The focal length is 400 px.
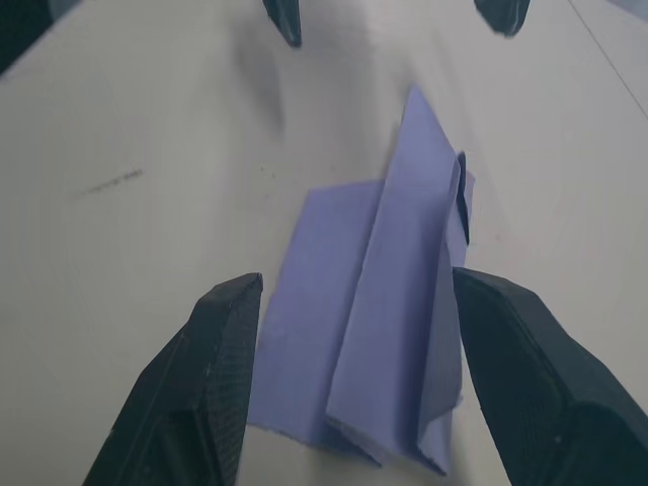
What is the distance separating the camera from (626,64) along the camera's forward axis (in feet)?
1.065

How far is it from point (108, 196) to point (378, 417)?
0.094 m

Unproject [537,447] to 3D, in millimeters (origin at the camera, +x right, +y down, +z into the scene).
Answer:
(34, 33, 62)

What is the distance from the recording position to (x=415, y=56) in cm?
21.2

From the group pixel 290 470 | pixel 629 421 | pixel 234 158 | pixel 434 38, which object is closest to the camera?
pixel 629 421

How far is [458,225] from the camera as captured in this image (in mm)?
144

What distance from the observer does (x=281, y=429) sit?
0.092 meters

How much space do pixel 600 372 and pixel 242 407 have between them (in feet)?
0.206

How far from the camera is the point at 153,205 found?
11.4 cm

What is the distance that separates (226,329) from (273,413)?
3.5 cm

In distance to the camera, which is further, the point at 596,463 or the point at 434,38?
the point at 434,38

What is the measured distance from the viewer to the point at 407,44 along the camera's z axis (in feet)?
0.711

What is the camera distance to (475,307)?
83 mm

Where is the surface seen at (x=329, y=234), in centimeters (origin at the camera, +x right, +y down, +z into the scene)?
(0.2, -0.2, 13.0)

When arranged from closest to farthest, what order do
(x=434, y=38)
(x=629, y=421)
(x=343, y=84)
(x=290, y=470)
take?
(x=629, y=421), (x=290, y=470), (x=343, y=84), (x=434, y=38)

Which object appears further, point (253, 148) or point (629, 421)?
point (253, 148)

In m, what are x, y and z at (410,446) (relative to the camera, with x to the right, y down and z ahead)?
(0.021, 0.049, 0.095)

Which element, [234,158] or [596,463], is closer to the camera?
[596,463]

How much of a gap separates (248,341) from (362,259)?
55mm

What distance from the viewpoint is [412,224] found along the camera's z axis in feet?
0.451

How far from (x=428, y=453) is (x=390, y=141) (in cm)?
11.7

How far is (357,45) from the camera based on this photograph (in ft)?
0.654

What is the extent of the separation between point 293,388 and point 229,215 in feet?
0.178
